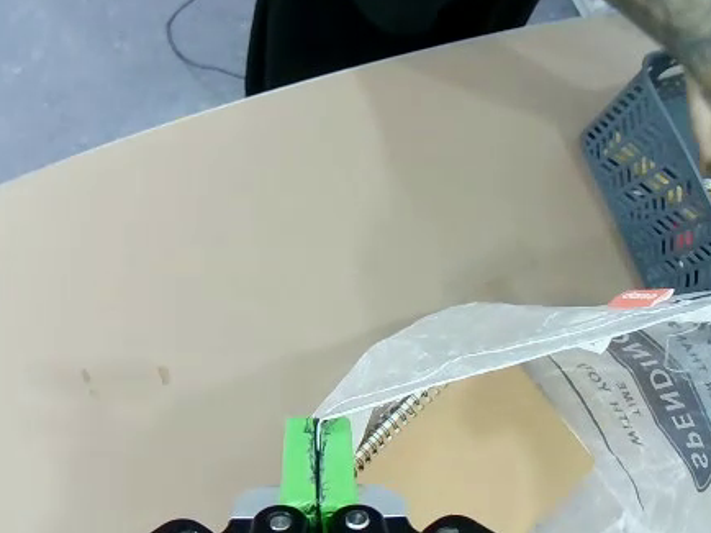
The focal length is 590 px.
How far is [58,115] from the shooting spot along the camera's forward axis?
4.479 feet

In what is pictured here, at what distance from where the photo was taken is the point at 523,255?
432 mm

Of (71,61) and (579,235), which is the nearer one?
(579,235)

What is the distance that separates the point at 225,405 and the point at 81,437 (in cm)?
11.0

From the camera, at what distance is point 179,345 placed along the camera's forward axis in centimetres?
41.7

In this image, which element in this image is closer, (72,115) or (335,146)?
(335,146)

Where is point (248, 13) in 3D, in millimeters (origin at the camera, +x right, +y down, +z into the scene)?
(-291, -700, 1532)

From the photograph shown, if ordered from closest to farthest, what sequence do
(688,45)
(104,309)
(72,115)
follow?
1. (688,45)
2. (104,309)
3. (72,115)

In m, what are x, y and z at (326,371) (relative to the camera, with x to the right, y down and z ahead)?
(-0.021, 0.077, 0.431)

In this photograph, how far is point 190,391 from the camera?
41.0 centimetres

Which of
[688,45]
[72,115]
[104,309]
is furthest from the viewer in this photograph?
[72,115]

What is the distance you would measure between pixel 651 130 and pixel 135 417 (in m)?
0.401

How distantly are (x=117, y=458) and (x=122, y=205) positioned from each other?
0.624 ft

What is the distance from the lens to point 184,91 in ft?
4.721

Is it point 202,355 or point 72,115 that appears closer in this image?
point 202,355

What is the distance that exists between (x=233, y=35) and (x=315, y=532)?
1584mm

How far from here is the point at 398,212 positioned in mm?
465

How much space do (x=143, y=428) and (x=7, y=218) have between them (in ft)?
0.648

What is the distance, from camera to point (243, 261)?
0.440 meters

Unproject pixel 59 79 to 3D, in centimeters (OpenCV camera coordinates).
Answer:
(-77.6, -50.0, 138.9)

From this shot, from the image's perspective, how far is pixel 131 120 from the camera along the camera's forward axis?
1.396 m

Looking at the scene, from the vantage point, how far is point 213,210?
0.446 metres

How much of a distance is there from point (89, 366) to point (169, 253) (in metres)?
0.104
